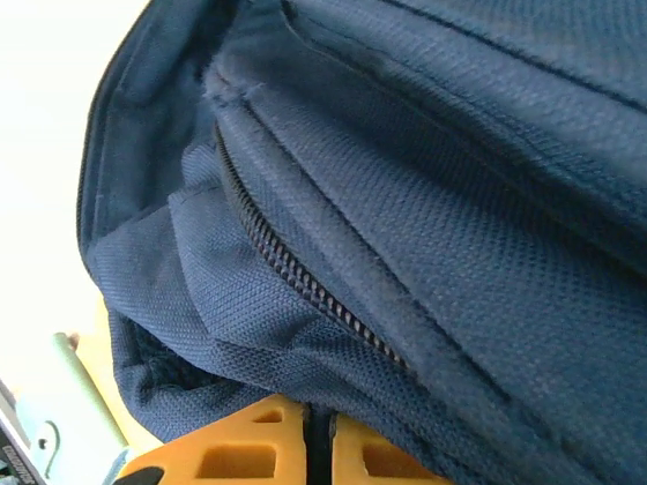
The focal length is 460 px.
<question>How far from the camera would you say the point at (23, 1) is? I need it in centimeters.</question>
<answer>38.5cm</answer>
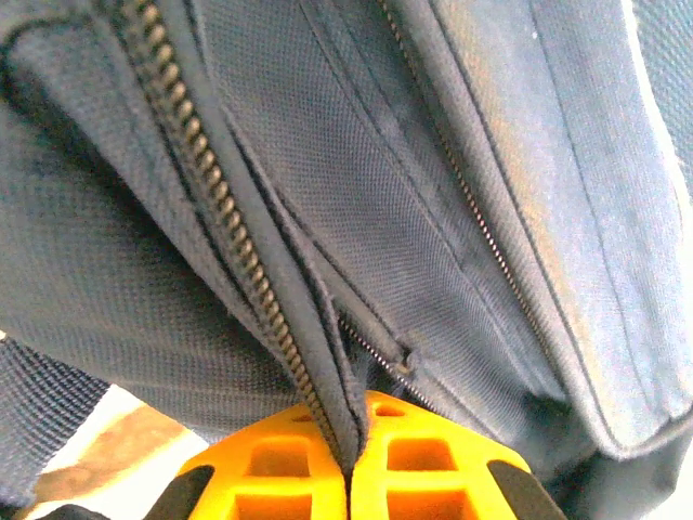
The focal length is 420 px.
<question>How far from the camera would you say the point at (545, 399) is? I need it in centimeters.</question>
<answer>12.5cm</answer>
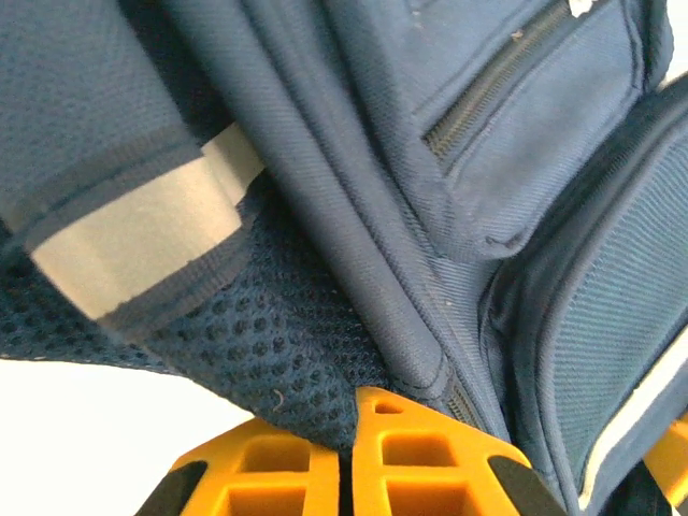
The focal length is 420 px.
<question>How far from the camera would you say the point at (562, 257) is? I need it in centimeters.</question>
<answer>11.8cm</answer>
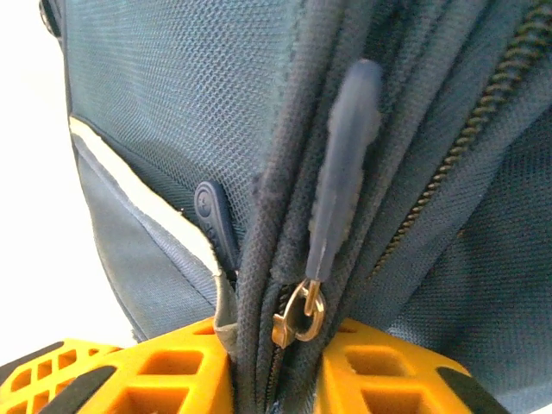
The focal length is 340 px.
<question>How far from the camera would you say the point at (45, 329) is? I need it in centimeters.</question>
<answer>60.9cm</answer>
